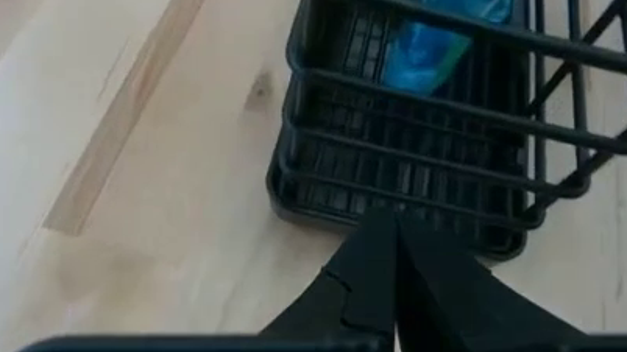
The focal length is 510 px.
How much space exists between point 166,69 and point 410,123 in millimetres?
93

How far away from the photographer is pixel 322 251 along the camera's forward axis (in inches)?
6.44

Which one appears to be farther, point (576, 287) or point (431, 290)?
point (576, 287)

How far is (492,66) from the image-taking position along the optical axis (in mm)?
193

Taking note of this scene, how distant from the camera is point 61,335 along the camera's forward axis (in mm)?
147

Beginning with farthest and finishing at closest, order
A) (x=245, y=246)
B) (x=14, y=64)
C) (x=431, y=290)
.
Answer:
(x=14, y=64) → (x=245, y=246) → (x=431, y=290)

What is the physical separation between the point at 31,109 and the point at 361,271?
15.1 centimetres

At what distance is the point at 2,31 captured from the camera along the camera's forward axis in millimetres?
192

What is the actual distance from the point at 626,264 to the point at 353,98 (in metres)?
0.112

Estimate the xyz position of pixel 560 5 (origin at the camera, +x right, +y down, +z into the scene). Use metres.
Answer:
(0.118, -0.082, 0.229)

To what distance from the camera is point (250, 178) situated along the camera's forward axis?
0.570 ft

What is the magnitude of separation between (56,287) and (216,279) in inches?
1.78

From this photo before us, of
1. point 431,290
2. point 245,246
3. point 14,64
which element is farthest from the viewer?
point 14,64

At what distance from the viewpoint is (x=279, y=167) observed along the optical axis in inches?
6.51

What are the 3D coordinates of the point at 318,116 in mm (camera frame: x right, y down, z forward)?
(2, -21, 179)

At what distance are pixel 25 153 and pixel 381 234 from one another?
0.134 metres

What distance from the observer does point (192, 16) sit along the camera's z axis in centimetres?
20.3

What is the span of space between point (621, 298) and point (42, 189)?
193 mm

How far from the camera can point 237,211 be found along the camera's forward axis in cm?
16.8

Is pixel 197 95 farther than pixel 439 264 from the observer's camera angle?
Yes

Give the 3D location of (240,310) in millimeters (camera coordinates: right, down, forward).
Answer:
(-21, 40, 154)

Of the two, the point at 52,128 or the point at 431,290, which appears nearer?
the point at 431,290

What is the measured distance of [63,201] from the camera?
0.164 m
